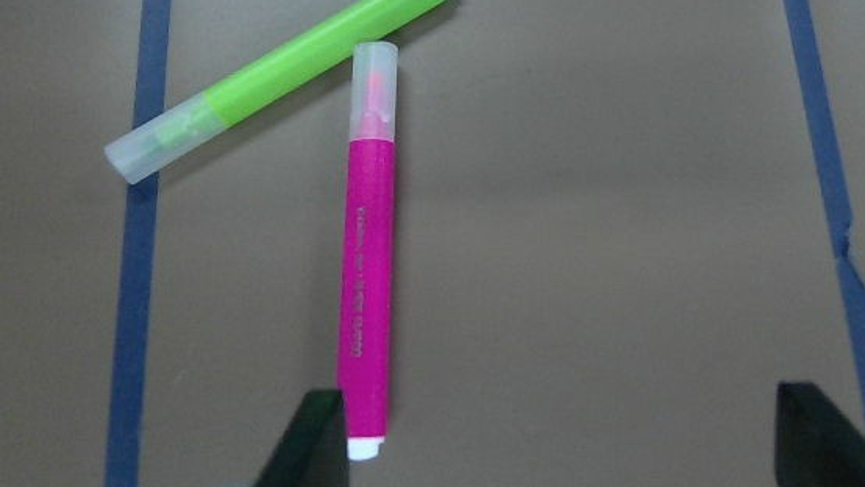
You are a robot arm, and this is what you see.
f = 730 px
If I wanted my jaws lined up with the pink pen, how far would I slide sideways, in centimeters? Round it.
=> left: 5 cm
What's the approach-axis offset to the pink pen from the fingertips, in centimeters? Round it.
=> 7 cm
